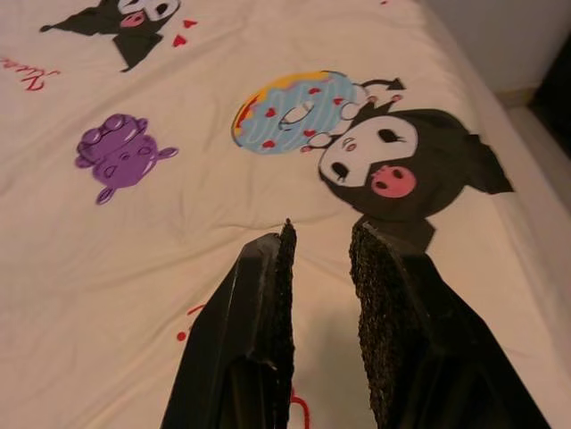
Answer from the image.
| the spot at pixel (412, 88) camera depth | 369 millimeters. |
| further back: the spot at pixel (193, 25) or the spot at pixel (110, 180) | The spot at pixel (193, 25). |
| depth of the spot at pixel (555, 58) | 884 millimeters. |
